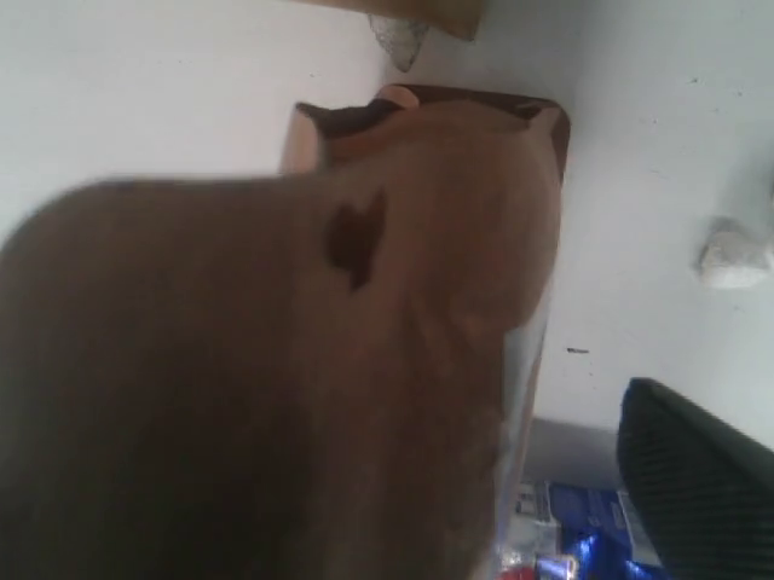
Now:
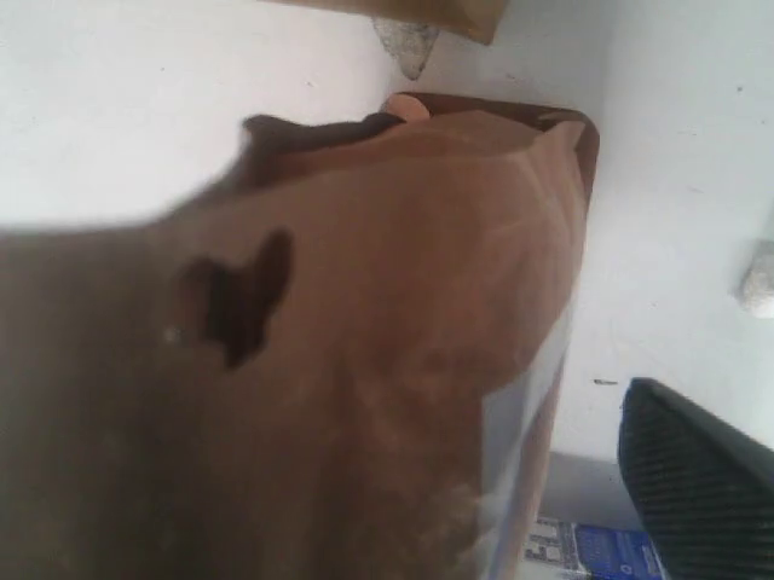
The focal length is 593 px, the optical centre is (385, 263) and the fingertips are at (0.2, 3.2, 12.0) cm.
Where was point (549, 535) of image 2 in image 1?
[525, 492]
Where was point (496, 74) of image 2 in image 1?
[479, 67]
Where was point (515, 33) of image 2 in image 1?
[495, 30]
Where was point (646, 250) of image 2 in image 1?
[613, 227]
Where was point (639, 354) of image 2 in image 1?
[607, 326]
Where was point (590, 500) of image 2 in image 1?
[563, 461]
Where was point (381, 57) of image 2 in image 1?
[376, 52]
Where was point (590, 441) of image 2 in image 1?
[564, 406]
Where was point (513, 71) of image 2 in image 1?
[494, 65]
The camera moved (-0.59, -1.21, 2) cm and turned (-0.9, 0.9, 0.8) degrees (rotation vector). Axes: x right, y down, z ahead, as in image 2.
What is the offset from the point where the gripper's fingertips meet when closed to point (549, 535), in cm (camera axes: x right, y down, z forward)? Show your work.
Match in image 1: (525, 492)
Lens distortion: small
With the camera's turn undone = (525, 492) rotated by (0.9, -0.9, -0.8) degrees = (517, 479)
Shift in y = 479 - 535 = -56 px
Pixels from centre = 479 - 263 = 216 px
Depth = (focal length × move down - pixels from centre × move ahead) / shift = (593 × (-1.21) - 216 × 2) / (-56) = (-717.53 - 432) / (-56) = -1149.53 / (-56) = 20.5 cm
Right of the camera = (x - centre x) × depth / focal length = (549 - 385) × 20.5 / 593 = 5.7 cm
Down from the camera = (y - centre y) × depth / focal length = (535 - 263) × 20.5 / 593 = 9.4 cm
From the fingertips = (right, down, depth) - fingertips = (5.7, 9.4, 20.5) - (0.2, 3.2, 12.0) = (5.5, 6.2, 8.5) cm
Would the fingertips close on that exact spot? no
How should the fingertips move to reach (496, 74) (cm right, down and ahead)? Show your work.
Match in image 1: (479, 67)
Lens distortion: small
With the camera's turn undone = (479, 67) rotated by (0.9, -0.9, -0.8) degrees = (467, 56)
Shift in x = 467 - 496 = -29 px
Pixels from centre = 467 - 385 = 82 px
Depth = (focal length × move right - pixels from centre × move ahead) / shift = (593 × (-0.59) - 82 × 2) / (-29) = (-349.87 - 164) / (-29) = -513.87 / (-29) = 17.7 cm
Right of the camera = (x - centre x) × depth / focal length = (496 - 385) × 17.7 / 593 = 3.3 cm
Down from the camera = (y - centre y) × depth / focal length = (74 - 263) × 17.7 / 593 = -5.6 cm
From the fingertips = (right, down, depth) - fingertips = (3.3, -5.6, 17.7) - (0.2, 3.2, 12.0) = (3.1, -8.8, 5.7) cm
Would the fingertips close on that exact spot? no
